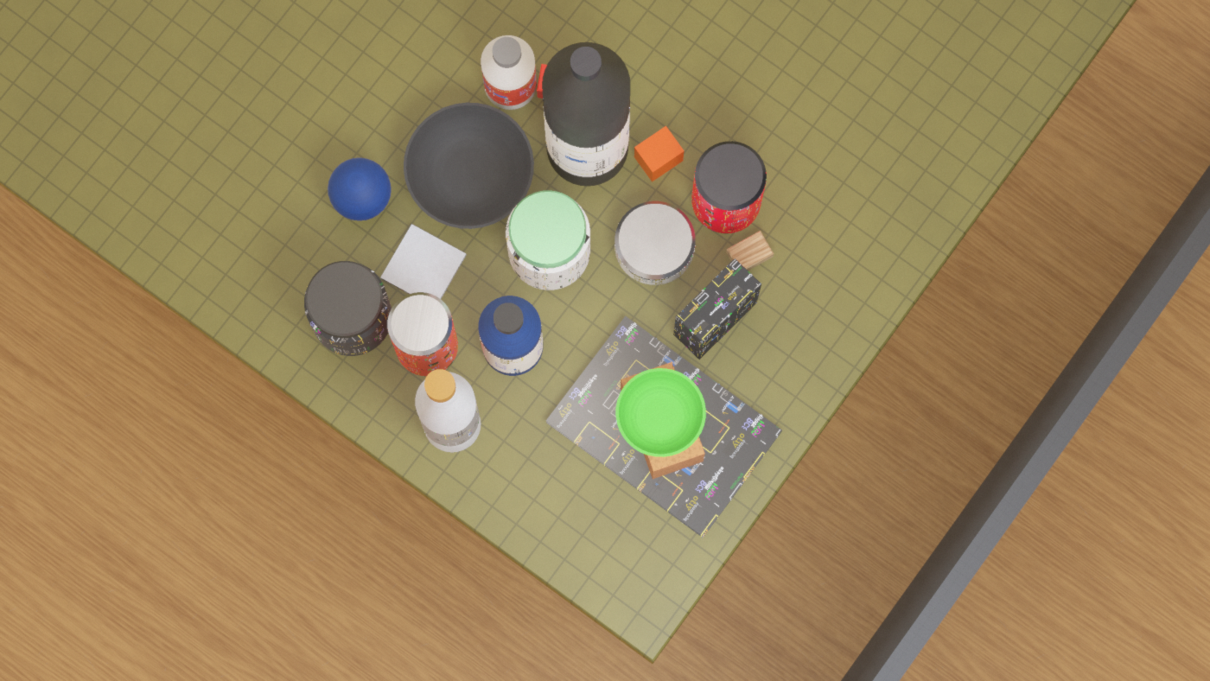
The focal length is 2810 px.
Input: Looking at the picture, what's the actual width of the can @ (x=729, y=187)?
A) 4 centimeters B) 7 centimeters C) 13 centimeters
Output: B)
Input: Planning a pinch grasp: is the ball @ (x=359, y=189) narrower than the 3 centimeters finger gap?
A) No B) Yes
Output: A)
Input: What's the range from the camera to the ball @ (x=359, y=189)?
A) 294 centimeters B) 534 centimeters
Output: A)
